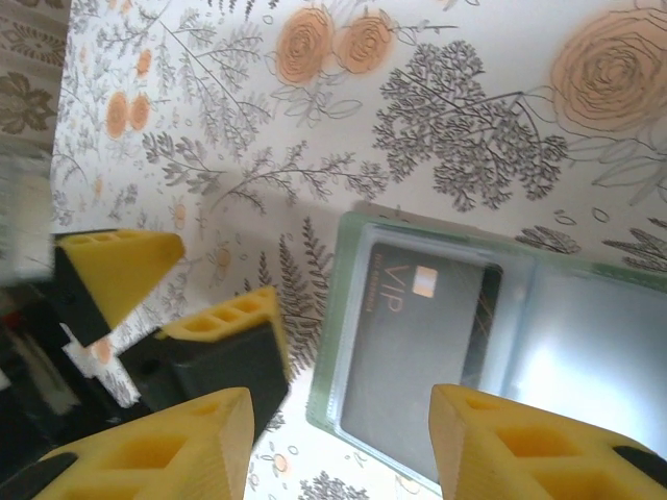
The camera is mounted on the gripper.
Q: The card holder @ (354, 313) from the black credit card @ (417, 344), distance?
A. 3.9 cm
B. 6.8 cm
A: A
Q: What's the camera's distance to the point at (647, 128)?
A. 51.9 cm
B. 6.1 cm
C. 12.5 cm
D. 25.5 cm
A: C
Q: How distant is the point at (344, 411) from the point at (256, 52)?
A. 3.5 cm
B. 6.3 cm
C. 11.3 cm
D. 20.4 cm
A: D
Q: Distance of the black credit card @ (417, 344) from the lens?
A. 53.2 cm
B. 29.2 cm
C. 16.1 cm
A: C
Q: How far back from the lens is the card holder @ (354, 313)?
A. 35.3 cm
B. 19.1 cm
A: B
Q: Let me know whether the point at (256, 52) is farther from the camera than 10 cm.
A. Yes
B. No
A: A
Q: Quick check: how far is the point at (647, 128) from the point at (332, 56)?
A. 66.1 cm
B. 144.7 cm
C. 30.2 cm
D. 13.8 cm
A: D
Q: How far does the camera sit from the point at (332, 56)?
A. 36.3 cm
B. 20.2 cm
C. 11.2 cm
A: B
